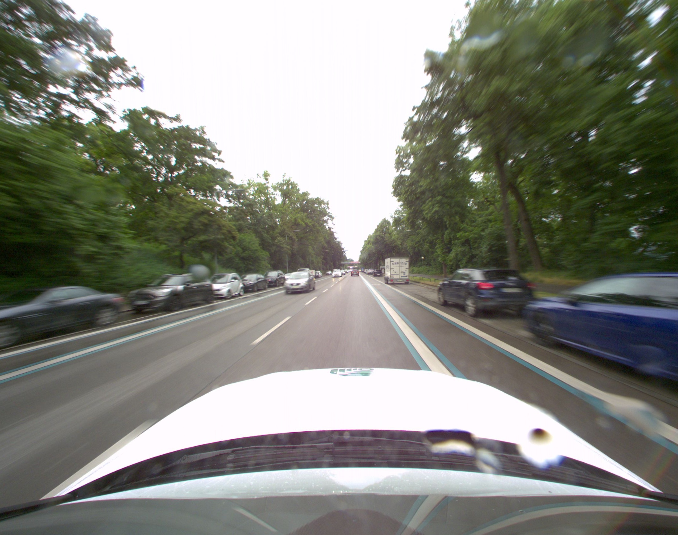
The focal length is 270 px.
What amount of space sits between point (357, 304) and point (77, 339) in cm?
838

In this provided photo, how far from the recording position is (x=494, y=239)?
2601cm

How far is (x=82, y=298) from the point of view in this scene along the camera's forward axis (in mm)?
7921

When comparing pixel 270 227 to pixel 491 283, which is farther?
pixel 270 227

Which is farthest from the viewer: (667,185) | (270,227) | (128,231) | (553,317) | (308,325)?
(270,227)

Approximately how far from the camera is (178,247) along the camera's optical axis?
18.8 m

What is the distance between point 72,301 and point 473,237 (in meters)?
32.1

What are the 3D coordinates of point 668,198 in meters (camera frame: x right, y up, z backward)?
(12.61, 2.61, -9.83)

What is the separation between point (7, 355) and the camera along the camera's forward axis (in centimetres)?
556

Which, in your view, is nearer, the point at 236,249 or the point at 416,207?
the point at 416,207

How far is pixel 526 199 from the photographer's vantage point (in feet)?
64.7

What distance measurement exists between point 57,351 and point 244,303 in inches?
298

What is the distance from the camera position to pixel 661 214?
10.8 m

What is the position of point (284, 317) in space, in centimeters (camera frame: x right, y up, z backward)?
(-169, -154, -844)

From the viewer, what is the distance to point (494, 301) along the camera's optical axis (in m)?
7.52

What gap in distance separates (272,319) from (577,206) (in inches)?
589

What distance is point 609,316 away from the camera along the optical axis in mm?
3673

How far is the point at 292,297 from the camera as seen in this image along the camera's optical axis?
14863mm

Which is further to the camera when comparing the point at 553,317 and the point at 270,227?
the point at 270,227

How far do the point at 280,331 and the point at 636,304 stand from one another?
625 centimetres

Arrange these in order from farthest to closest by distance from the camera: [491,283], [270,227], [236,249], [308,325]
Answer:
[270,227], [236,249], [491,283], [308,325]

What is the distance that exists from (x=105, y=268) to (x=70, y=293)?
24.4ft

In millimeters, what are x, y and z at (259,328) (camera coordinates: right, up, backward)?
(-1999, -1513, -6873)
